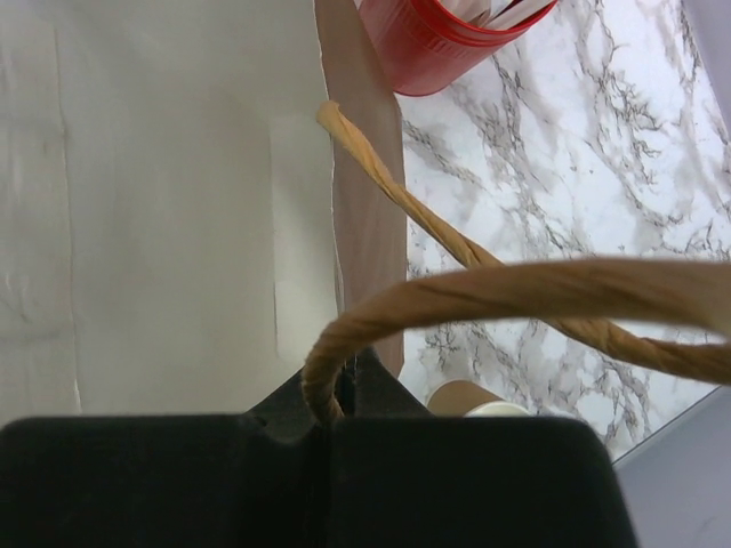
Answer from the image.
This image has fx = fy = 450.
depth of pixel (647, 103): 0.459 m
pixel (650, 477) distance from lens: 0.523 m
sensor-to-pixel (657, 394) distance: 0.513 m
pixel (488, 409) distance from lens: 0.366 m
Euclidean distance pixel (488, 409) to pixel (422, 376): 0.095 m
